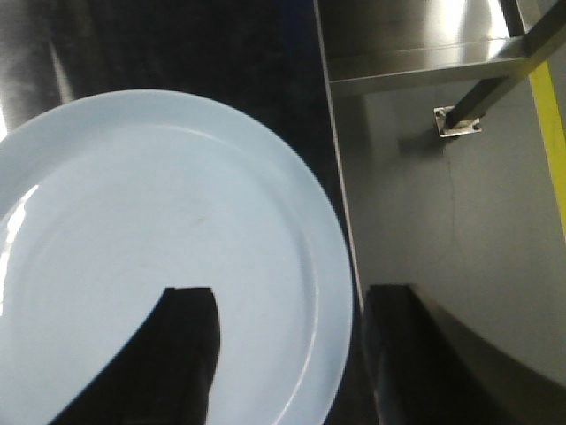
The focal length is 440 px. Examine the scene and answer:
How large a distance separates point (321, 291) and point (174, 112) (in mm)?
110

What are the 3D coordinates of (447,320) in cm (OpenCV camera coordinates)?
(3.5, 2.6, 9.3)

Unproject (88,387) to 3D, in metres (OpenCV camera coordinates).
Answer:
(-0.034, 0.034, 0.078)

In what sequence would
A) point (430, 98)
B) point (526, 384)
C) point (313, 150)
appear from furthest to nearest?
point (430, 98)
point (313, 150)
point (526, 384)

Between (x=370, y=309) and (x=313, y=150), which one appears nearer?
(x=370, y=309)

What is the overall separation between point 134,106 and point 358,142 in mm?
852

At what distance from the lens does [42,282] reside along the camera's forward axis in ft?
0.665

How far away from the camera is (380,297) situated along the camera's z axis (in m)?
0.103

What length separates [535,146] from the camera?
1.011 m

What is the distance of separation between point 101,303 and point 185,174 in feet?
0.232

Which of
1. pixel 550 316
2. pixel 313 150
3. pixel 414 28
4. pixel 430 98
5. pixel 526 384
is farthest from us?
pixel 430 98

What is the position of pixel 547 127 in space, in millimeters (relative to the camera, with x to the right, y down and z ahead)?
(615, -159, 1021)

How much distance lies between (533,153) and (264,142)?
3.257 feet

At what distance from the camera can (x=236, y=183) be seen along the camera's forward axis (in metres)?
0.214

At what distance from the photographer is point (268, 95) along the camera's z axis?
230mm

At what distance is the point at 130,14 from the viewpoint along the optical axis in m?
0.243

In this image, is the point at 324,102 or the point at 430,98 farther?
the point at 430,98

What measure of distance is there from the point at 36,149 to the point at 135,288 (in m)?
0.084

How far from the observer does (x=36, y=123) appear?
209 mm

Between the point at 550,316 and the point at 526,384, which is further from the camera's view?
the point at 550,316

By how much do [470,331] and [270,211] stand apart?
131 millimetres

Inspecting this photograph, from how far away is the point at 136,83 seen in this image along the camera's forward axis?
0.232 metres

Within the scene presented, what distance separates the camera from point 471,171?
100.0 cm
